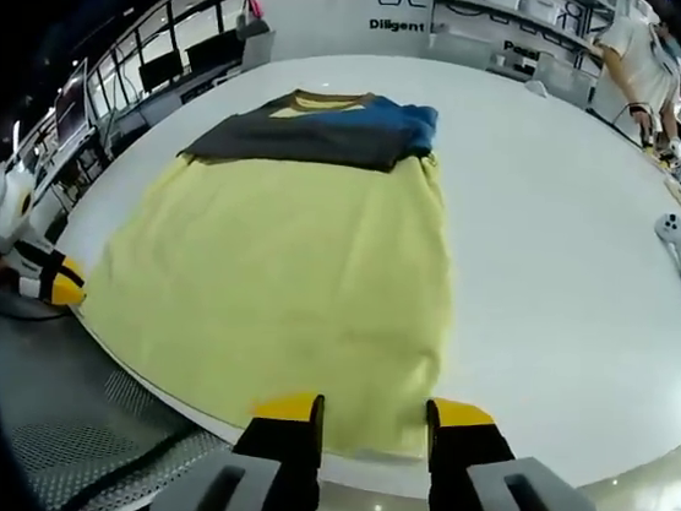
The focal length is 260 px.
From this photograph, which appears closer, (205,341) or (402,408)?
(402,408)

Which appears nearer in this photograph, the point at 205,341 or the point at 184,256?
the point at 205,341

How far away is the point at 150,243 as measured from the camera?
0.679ft

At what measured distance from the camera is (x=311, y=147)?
26.6 centimetres

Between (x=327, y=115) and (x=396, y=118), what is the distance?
9.4 centimetres

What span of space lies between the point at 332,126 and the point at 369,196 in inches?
5.78

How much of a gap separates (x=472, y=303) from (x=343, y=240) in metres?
0.095

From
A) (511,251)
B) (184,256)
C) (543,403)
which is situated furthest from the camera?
(184,256)

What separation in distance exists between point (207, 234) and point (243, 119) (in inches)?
10.47

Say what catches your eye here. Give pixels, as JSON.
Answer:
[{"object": "white controller", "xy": [677, 229]}, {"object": "person", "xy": [639, 48]}]

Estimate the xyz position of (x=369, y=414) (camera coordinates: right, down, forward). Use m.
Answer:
(0.012, 0.077, 0.108)

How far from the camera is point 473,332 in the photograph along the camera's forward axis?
0.129 m

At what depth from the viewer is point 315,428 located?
7.7 centimetres

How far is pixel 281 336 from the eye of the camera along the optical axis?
14.0 cm

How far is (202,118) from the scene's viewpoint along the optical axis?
0.451 m

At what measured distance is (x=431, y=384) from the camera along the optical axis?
11.3 centimetres

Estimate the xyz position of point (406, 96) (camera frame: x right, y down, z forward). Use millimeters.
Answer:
(107, -290, 392)

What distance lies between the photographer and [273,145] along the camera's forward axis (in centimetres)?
28.1
